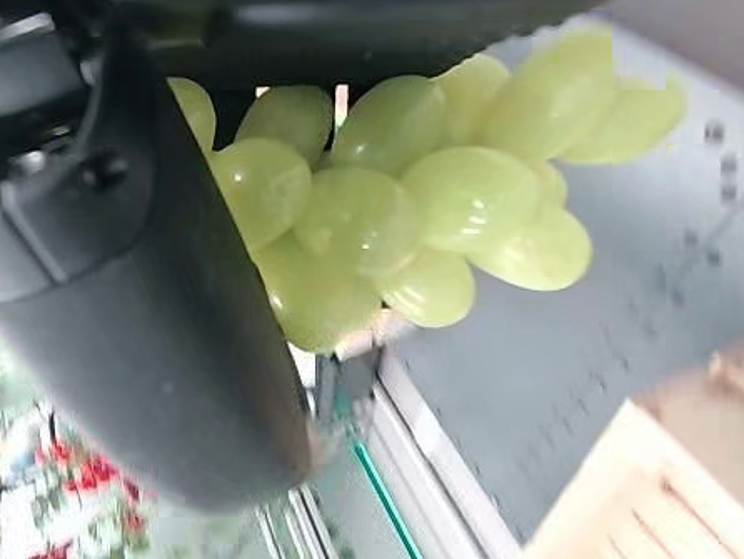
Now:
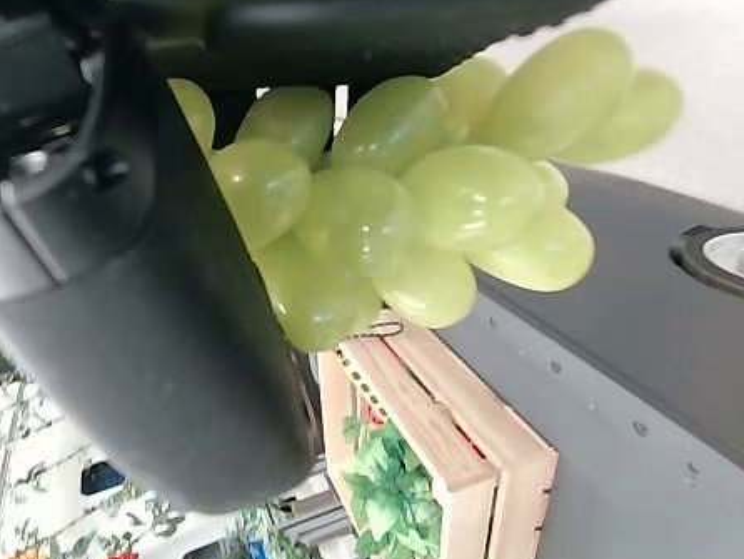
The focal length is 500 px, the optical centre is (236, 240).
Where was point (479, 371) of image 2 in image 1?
hidden
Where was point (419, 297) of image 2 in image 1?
moved
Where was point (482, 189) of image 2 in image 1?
moved
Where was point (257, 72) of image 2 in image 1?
on the gripper
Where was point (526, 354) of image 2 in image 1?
hidden
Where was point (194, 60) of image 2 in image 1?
on the gripper
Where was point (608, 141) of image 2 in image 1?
moved
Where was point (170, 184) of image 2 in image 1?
on the gripper
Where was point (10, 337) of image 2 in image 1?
on the gripper
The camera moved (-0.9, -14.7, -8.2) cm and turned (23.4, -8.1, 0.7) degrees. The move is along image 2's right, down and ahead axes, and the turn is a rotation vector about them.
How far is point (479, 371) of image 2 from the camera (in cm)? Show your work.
Match in image 1: hidden, so can't triangulate
Depth ≈ 63.9 cm
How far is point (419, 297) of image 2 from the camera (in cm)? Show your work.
Match in image 1: it moved, so can't triangulate
Depth ≈ 11.4 cm
